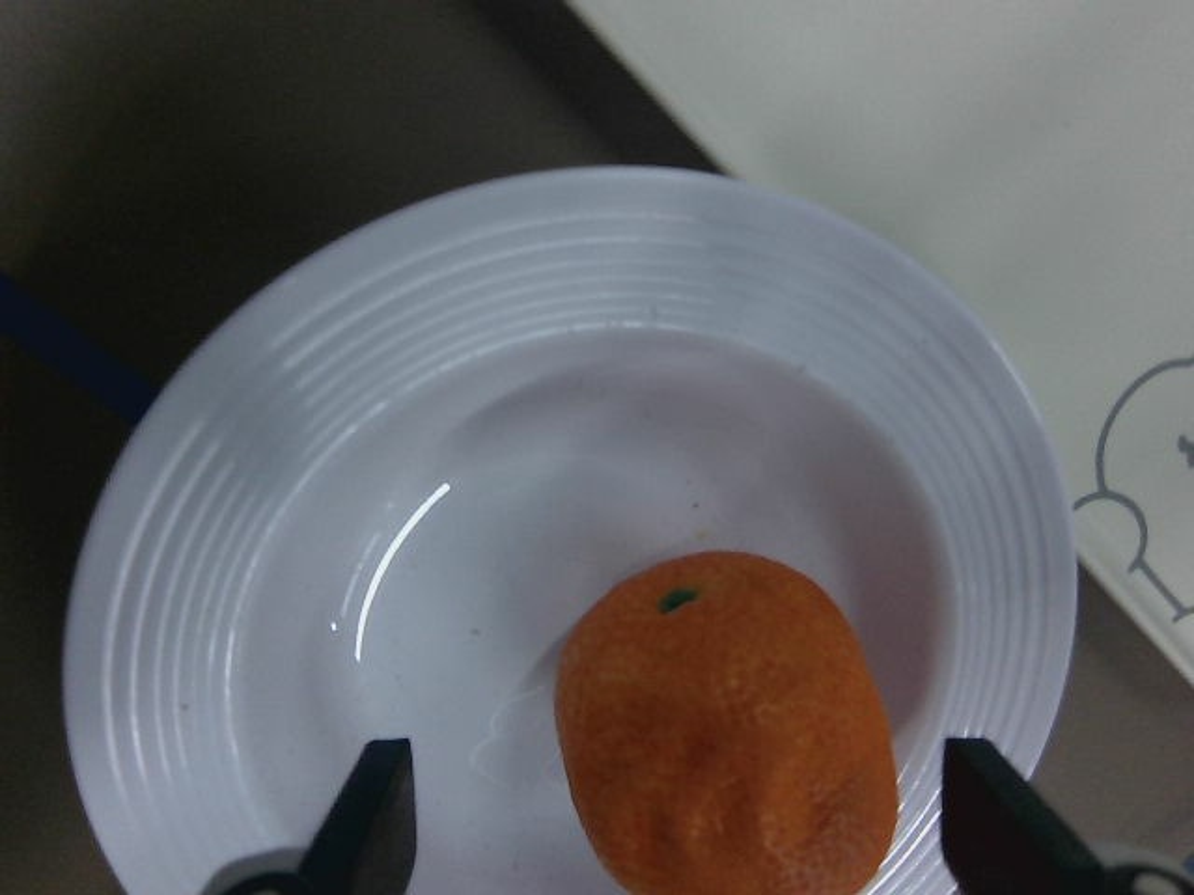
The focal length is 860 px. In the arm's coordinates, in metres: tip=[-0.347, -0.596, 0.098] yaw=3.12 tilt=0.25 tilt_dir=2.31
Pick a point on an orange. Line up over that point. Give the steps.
Orange: at (722, 722)
Going straight down, the gripper lands at: (589, 562)
Offset right in the image ≈ 0.022 m
Offset up in the image ≈ -0.018 m
Image right, in the arm's axes = (cos(yaw), sin(yaw)) = (cos(3.12), sin(3.12)) = (-1.000, 0.022)
Image up, in the arm's axes = (-sin(yaw), cos(yaw)) = (-0.022, -1.000)
Move = offset right × image right + offset up × image up = 0.022 × (-1.000, 0.022) + (-0.018) × (-0.022, -1.000) = (-0.022, 0.018) m
Target = tip + move = (-0.347, -0.596) + (-0.022, 0.018) = (-0.369, -0.578) m
Distance to move = √((-0.022)² + 0.018²) = 0.028 m
Already lined up (within 0.02 m)? 0.028 ≥ 0.02, so no
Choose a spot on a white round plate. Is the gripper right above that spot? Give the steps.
White round plate: at (541, 386)
Going straight down, the gripper lands at: (589, 562)
Offset right in the image ≈ -0.014 m
Offset up in the image ≈ 0.058 m
Image right, in the arm's axes = (cos(yaw), sin(yaw)) = (cos(3.12), sin(3.12)) = (-1.000, 0.022)
Image up, in the arm's axes = (-sin(yaw), cos(yaw)) = (-0.022, -1.000)
Move = offset right × image right + offset up × image up = -0.014 × (-1.000, 0.022) + 0.058 × (-0.022, -1.000) = (0.013, -0.058) m
Target = tip + move = (-0.347, -0.596) + (0.013, -0.058) = (-0.334, -0.654) m
Distance to move = √(0.013² + (-0.058)²) = 0.059 m
Lined up (within 0.02 m)? 0.059 ≥ 0.02, so no
